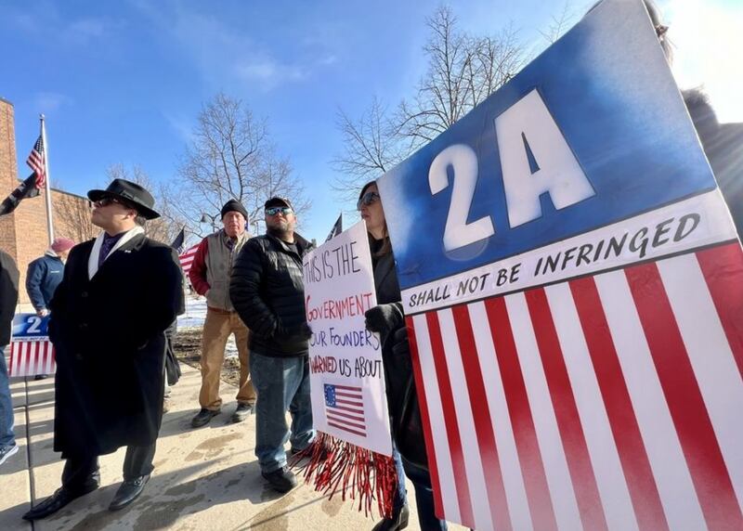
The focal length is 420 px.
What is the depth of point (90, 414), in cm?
202.5
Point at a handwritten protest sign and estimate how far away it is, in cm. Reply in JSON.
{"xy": [345, 343], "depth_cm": 150.2}
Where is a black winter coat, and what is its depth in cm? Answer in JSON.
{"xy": [397, 368], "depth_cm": 134.0}
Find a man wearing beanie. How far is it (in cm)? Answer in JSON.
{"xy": [222, 315], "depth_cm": 310.5}
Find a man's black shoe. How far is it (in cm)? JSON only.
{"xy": [57, 502], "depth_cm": 205.9}
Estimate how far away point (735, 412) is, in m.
0.79
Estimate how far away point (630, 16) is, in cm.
84.6
